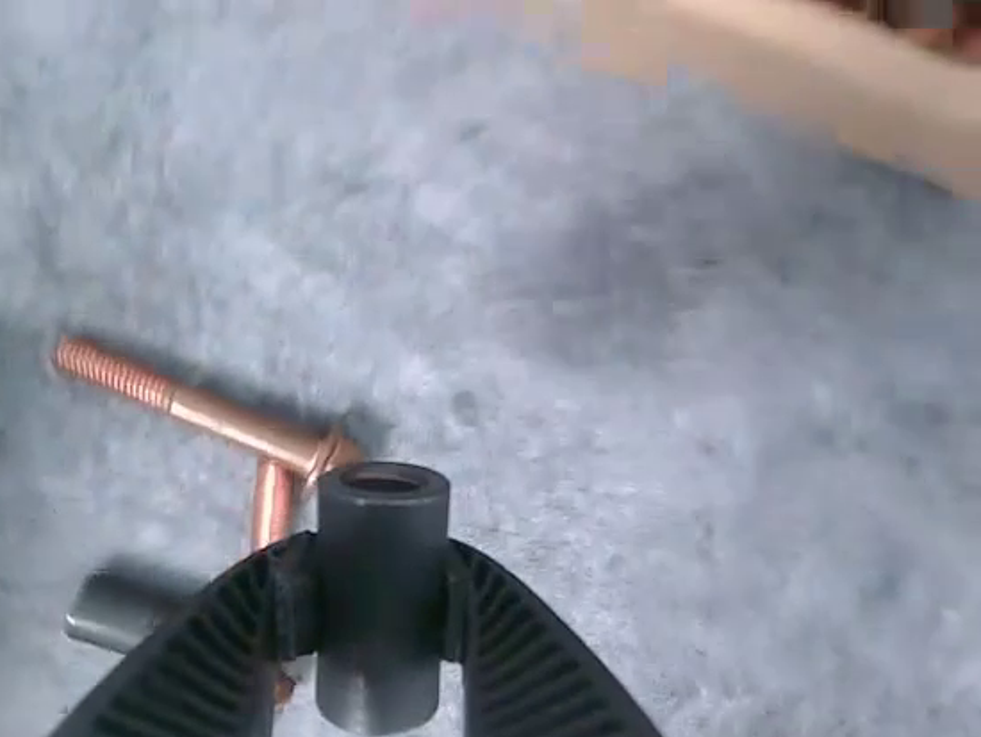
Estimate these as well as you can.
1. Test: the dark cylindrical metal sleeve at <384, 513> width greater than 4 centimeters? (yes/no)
No.
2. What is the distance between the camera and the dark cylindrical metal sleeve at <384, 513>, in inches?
4.5 inches.
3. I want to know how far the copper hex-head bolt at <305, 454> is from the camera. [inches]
7.7 inches.
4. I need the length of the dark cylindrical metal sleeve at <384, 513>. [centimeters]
4.1 centimeters.
